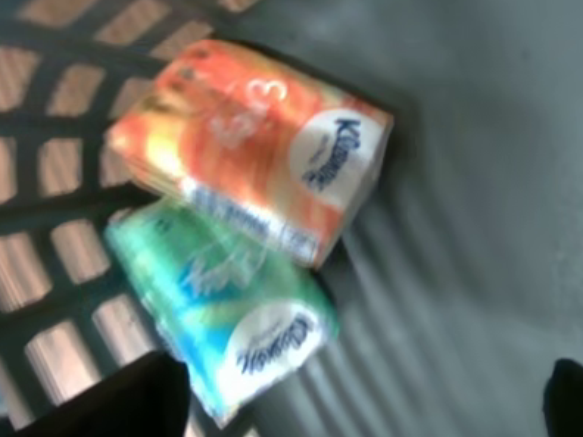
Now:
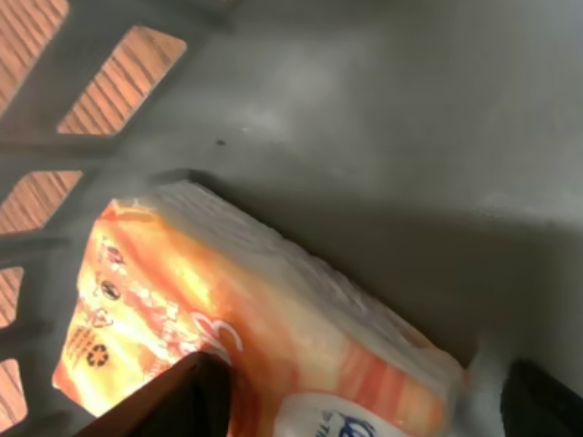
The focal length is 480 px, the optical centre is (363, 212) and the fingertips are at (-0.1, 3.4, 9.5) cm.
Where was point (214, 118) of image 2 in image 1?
[292, 18]
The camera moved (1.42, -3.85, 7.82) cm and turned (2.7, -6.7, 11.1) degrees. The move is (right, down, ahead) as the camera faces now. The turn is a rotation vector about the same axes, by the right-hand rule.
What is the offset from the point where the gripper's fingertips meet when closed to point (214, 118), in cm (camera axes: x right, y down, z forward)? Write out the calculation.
Same point in image 1: (292, 18)
Lens distortion: small
Without the rotation = (292, 18) rotated by (-2.7, 6.7, -11.1) degrees = (316, 58)
Parallax in x = 316 − 214 = 102 px
Pixels from centre = 316 − 363 = -47 px
Depth = (focal length × move right − pixels from centre × move ahead) / parallax = (480 × 1.42 − (-47) × 7.82) / 102 = (681.6 − (-367.54)) / 102 = 1049.14 / 102 = 10.3 cm
Right of the camera = (x − centre x) × depth / focal length = (214 − 363) × 10.3 / 480 = -3.2 cm
Down from the camera = (y − centre y) × depth / focal length = (118 − 212) × 10.3 / 480 = -2.0 cm
From the fingertips = (right, down, depth) − fingertips = (-3.2, -2.0, 10.3) − (-0.1, 3.4, 9.5) = (-3.1, -5.4, 0.8) cm
If I closed now, would that point be between the fingertips? no
